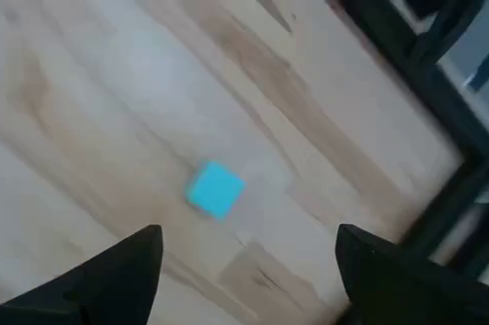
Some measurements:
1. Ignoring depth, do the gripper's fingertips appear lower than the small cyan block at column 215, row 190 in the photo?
Yes.
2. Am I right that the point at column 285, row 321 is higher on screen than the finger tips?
No.
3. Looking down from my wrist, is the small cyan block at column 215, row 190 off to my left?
yes
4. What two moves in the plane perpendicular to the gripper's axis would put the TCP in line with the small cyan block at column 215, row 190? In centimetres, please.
Shift 1.4 centimetres left and 2.6 centimetres down.
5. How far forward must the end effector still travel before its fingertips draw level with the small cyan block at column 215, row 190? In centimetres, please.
I'd say 11.0 centimetres.
